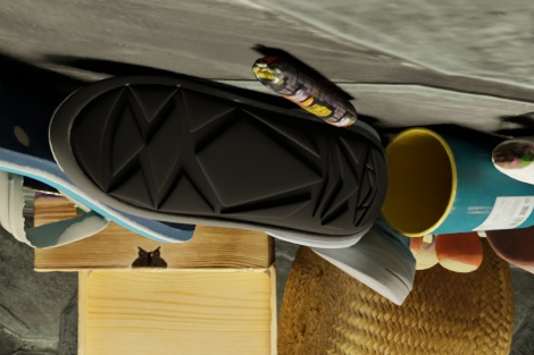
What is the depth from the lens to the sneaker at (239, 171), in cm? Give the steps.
Edge pixels: (49, 129), (386, 186)
Actual size across the line of sight ≈ 24.1 cm
Size in pixels = √((386 − 49)² + (186 − 129)²) = 342 px
Focal length ≈ 1040 px
Depth = focal length × actual size / size in pixels = 1040 × 24.1 / 342 = 73.3 cm
